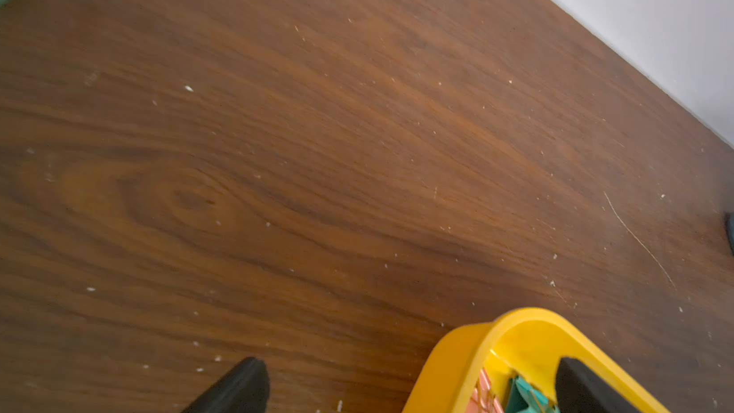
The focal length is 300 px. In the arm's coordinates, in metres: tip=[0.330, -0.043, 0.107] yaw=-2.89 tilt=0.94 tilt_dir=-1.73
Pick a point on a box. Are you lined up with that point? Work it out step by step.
Box: at (525, 322)
Spot straight below the gripper: (329, 342)
Error right in the picture ≈ 0.095 m
Error up in the picture ≈ 0.010 m
Picture right, in the arm's axes = (cos(yaw), sin(yaw)) = (cos(-2.89), sin(-2.89)) = (-0.969, -0.249)
Picture up, in the arm's axes = (-sin(yaw), cos(yaw)) = (0.249, -0.969)
Move = error right * picture right + error up * picture up = 0.095 * (-0.969, -0.249) + 0.010 * (0.249, -0.969) = (-0.090, -0.033) m
Goal = tip + move = (0.330, -0.043) + (-0.090, -0.033) = (0.240, -0.076) m
Length of the move = sqrt((-0.090)^2 + (-0.033)^2) = 0.096 m
Lined up (within 0.02 m)? 0.096 >= 0.02, so no
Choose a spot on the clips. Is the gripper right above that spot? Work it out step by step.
Clips: at (530, 409)
Spot straight below the gripper: (329, 342)
Error right in the picture ≈ 0.138 m
Error up in the picture ≈ -0.043 m
Picture right, in the arm's axes = (cos(yaw), sin(yaw)) = (cos(-2.89), sin(-2.89)) = (-0.969, -0.249)
Picture up, in the arm's axes = (-sin(yaw), cos(yaw)) = (0.249, -0.969)
Move = error right * picture right + error up * picture up = 0.138 * (-0.969, -0.249) + (-0.043) * (0.249, -0.969) = (-0.144, 0.007) m
Goal = tip + move = (0.330, -0.043) + (-0.144, 0.007) = (0.186, -0.036) m
Length of the move = sqrt((-0.144)^2 + 0.007^2) = 0.144 m
Lined up (within 0.02 m)? 0.144 >= 0.02, so no
